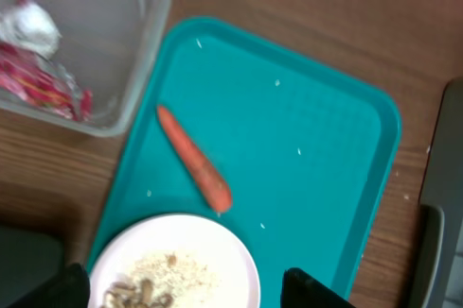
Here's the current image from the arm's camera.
### Checking alignment with the carrot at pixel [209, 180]: does the arm go left or right?
From what I can see, right.

### Please estimate how far the carrot lies ahead of the gripper tips along its pointing axis. (in inches)
8.4 in from the fingertips.

